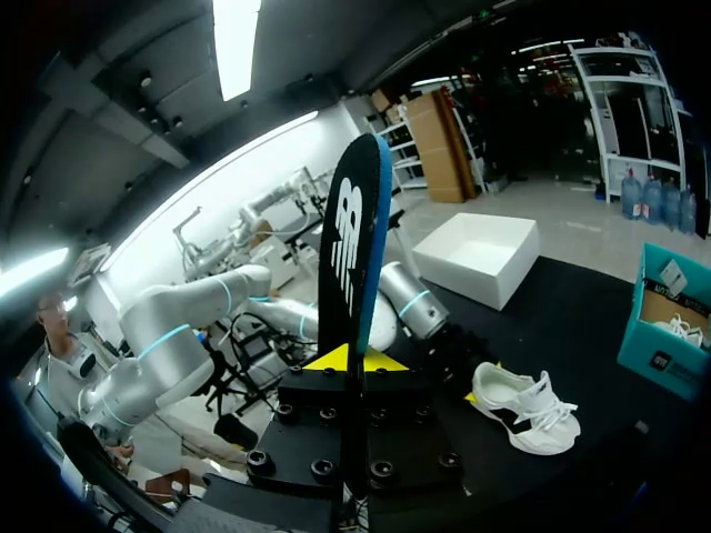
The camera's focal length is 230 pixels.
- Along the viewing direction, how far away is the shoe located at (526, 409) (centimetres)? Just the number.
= 27.1
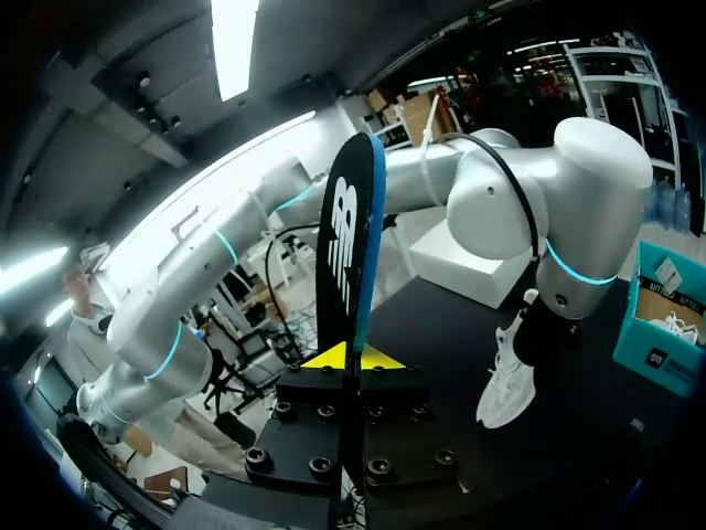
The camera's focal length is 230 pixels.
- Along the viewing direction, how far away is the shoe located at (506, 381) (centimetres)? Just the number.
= 33.6
